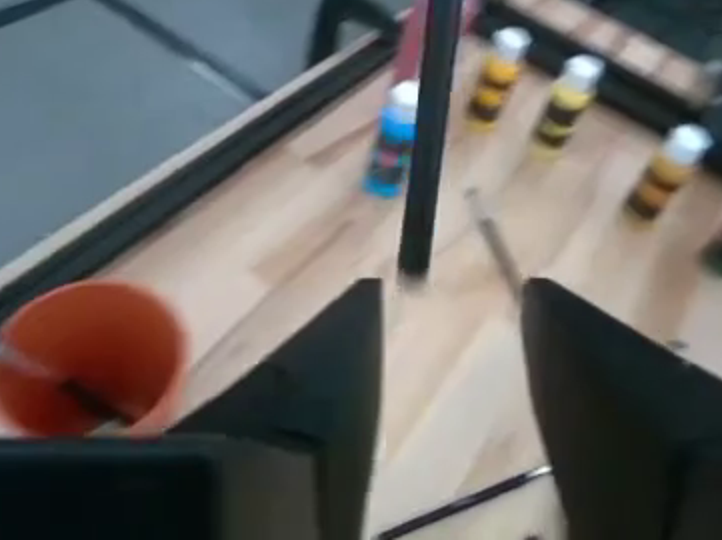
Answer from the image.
Suppose the orange cup at <97, 331> is dragged straight away from the blue bottle at <391, 157>. Which way does it move in the camera's view, left or right?
(1) right
(2) left
(2)
Would the orange cup at <97, 331> need a longer hook than the blue bottle at <391, 157> to pull it in to the camera?
(1) no
(2) yes
(1)
With view-space z negative in front of the camera, would the orange cup at <97, 331> or the blue bottle at <391, 157> have a z of smaller magnitude? Select the orange cup at <97, 331> or the blue bottle at <391, 157>.
(1) the blue bottle
(2) the orange cup
(2)
If a box is put right beside the orange cup at <97, 331> on its right-hand side in the picture, is it horizontally closer to the blue bottle at <391, 157> than the orange cup at <97, 331> is?
(1) yes
(2) no
(1)
